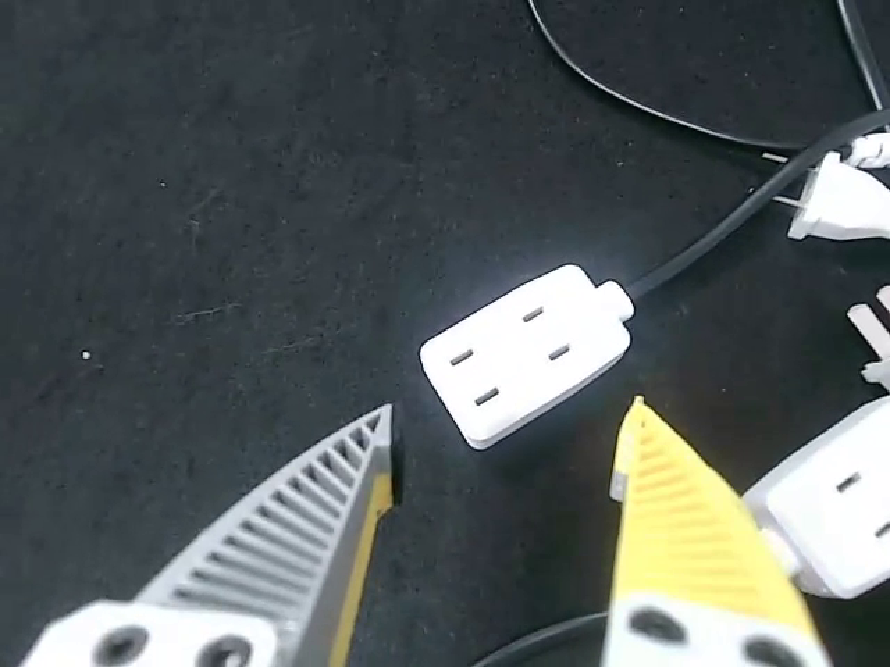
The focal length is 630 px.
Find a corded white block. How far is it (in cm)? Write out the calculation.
Pixel: (526, 350)
Edge pixels: (444, 402), (624, 291)
Span in the image = √((624 - 444)² + (402 - 291)²) = 211 px
Actual span ≈ 5.6 cm
Distance from the camera = focal length × actual span / span in the image = 630 × 5.6 / 211 = 16.7 cm
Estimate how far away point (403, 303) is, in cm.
18.6
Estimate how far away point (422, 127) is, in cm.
20.1
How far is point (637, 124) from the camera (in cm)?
19.5
